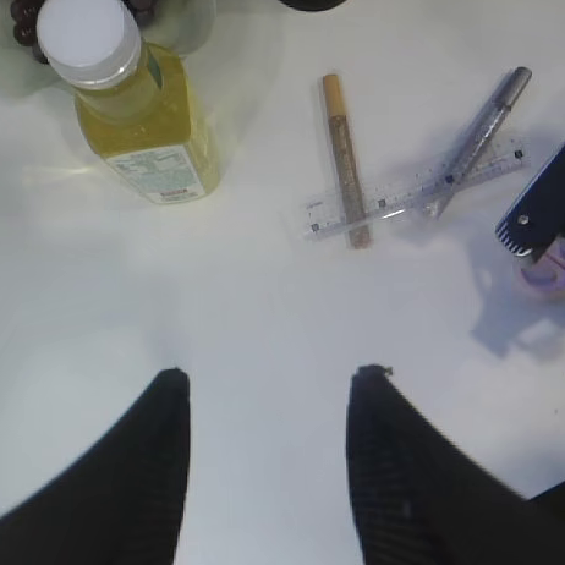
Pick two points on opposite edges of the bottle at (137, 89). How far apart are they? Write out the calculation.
Actual size ≈ 6.0 cm
Edge pixels: (79, 118), (183, 67)
Apparent size = √((183 − 79)² + (118 − 67)²) = 116 px
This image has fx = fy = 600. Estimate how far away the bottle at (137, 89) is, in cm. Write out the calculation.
Distance from the camera = focal length × actual size ÷ apparent size = 600 × 6.0 ÷ 116 = 31.0 cm
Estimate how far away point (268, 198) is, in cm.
43.9
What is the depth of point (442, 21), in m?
0.449
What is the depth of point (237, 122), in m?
0.449
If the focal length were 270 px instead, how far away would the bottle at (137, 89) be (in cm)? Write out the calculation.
Distance from the camera = focal length × actual size ÷ apparent size = 270 × 6.0 ÷ 116 = 14.0 cm
